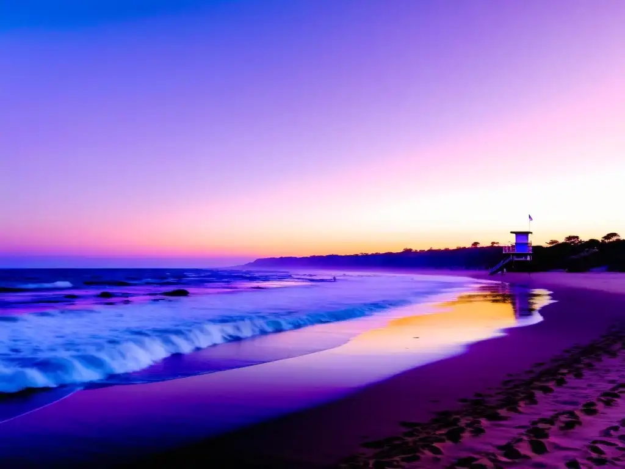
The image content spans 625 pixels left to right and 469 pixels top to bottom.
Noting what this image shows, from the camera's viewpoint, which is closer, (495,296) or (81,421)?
(81,421)

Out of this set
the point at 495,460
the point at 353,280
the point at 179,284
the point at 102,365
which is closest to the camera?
the point at 495,460

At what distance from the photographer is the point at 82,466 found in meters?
4.21

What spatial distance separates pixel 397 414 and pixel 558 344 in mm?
6441

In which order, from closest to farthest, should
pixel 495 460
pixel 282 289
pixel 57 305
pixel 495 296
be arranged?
1. pixel 495 460
2. pixel 57 305
3. pixel 495 296
4. pixel 282 289

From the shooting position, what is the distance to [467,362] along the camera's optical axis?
855 centimetres

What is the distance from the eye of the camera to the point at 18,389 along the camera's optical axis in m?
7.15

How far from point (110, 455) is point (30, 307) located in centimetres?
2204

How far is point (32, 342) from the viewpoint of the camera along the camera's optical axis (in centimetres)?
1098

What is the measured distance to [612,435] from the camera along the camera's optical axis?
4.44m

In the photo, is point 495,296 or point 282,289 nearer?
point 495,296

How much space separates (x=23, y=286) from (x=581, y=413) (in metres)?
52.8

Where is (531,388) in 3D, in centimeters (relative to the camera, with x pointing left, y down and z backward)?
(-316, 222, -645)

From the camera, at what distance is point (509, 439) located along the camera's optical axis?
4.48 metres

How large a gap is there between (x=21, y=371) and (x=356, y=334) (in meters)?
7.85

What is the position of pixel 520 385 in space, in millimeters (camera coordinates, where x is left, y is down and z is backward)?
(-3115, 2255, -6723)

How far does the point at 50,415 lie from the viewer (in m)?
5.81

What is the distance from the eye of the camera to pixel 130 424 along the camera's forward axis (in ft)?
17.7

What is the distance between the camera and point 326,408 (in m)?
5.92

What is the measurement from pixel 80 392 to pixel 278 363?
355 cm

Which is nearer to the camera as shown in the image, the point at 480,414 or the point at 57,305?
the point at 480,414

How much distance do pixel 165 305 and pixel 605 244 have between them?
8002 centimetres

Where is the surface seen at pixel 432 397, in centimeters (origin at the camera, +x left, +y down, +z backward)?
(-167, 228, -626)
